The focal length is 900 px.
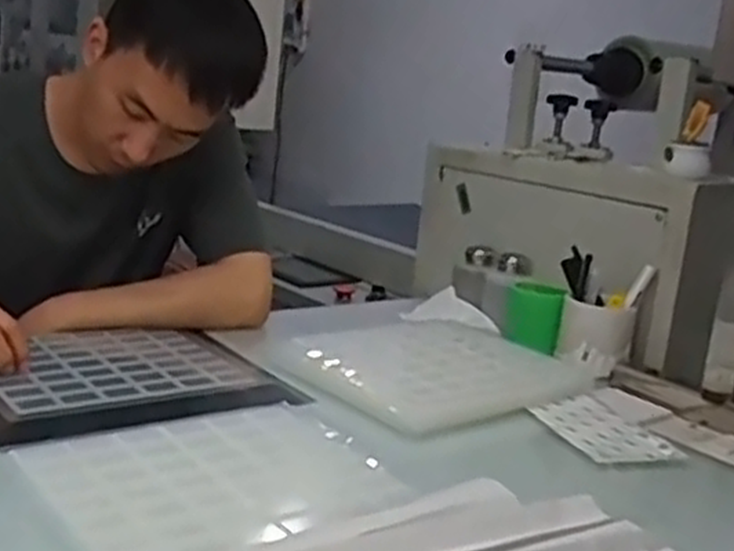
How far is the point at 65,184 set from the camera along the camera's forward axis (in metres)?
1.200

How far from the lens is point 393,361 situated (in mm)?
1015

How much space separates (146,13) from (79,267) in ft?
1.216

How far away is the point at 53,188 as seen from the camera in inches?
47.03

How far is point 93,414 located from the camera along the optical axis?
850 millimetres

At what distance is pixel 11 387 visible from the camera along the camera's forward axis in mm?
875

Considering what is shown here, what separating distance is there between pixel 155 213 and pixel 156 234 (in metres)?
0.031

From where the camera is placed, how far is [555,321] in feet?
3.926

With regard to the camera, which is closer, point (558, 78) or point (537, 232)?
point (537, 232)

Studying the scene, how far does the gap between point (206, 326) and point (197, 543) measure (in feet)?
2.033

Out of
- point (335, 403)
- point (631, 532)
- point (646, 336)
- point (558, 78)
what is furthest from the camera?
point (558, 78)

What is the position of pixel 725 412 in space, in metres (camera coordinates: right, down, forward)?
(0.406, 0.155, 1.048)

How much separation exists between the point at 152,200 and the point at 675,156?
0.705 metres

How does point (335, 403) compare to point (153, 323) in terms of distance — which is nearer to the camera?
point (335, 403)

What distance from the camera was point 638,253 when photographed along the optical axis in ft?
3.947

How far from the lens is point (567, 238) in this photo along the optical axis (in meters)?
1.291

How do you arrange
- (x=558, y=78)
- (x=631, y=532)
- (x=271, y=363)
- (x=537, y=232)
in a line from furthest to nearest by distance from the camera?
(x=558, y=78) > (x=537, y=232) > (x=271, y=363) > (x=631, y=532)

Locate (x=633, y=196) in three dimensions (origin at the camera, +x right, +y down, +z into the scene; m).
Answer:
(0.351, -0.103, 1.208)

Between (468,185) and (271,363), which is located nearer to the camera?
(271,363)

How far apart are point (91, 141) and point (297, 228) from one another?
37.59 inches

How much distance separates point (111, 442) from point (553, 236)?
0.779 meters

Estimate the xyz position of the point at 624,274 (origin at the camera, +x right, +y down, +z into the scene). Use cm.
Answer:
(34.5, -0.2, 123.2)

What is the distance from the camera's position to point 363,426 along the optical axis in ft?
2.981
